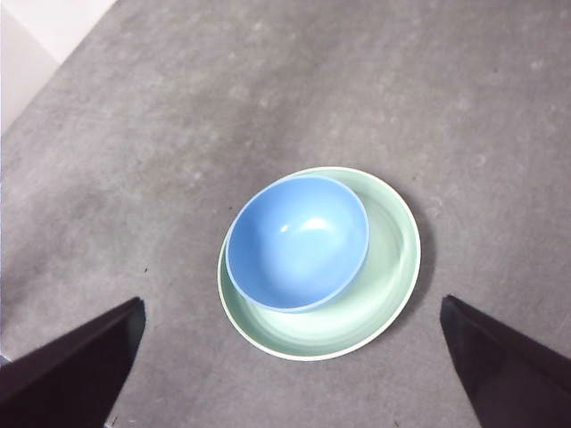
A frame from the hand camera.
Hey, which is nearer the camera, the bowl at (296, 241) or pixel (189, 48)?
Answer: bowl at (296, 241)
How far is the plate at (387, 267) from me, looking through this camera, in millimetres? A rough figure will do.
Answer: 381
Give the depth of pixel (402, 407) relative to the camera. Use millimetres. A rough figure will do.
Answer: 320
Checking: how far is pixel (157, 339) from my camera right now, in millimetres? A rough figure will do.
Answer: 421
More than 310 millimetres between the camera and pixel (172, 313)?
Answer: Yes
